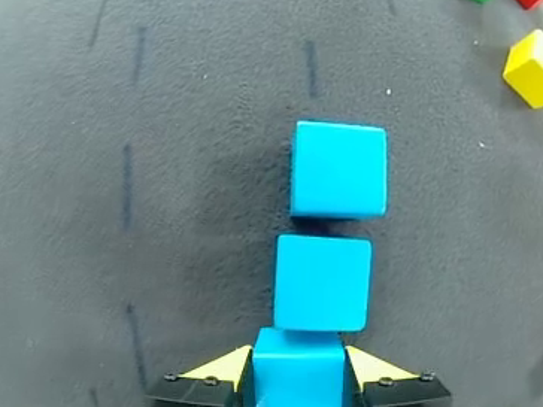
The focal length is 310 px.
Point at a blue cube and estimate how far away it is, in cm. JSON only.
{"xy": [340, 166], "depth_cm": 9.9}
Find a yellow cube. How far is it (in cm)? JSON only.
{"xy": [537, 72], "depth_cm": 11.4}
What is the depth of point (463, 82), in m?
0.13
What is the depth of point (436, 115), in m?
0.13
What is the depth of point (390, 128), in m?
0.13
